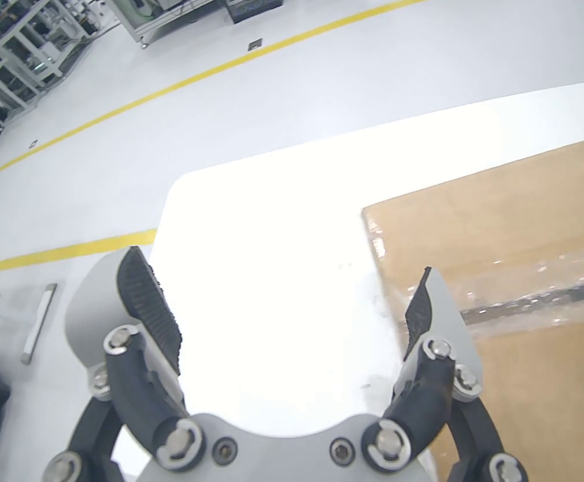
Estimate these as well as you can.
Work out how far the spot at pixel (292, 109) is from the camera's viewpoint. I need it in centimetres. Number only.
159.6
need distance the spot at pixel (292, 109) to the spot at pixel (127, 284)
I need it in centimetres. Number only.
168.7
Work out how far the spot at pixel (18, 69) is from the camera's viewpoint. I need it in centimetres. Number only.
327.6
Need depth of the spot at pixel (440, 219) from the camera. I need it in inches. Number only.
9.4
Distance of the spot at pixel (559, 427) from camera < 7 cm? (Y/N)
N
